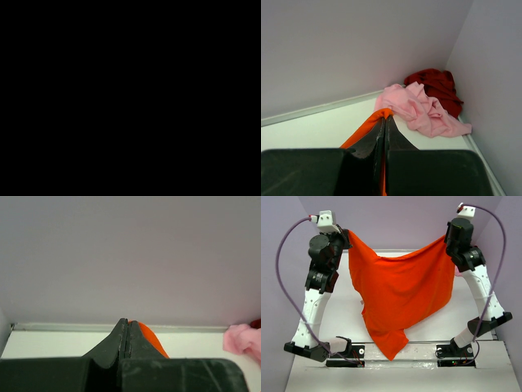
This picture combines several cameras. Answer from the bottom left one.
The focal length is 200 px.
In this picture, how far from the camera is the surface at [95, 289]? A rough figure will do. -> ~65 cm
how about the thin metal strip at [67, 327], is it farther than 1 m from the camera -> no
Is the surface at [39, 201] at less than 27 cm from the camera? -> no
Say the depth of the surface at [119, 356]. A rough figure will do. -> ~8 cm
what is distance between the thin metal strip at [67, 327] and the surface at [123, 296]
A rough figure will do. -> ~25 cm
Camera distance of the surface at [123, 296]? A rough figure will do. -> ~68 cm
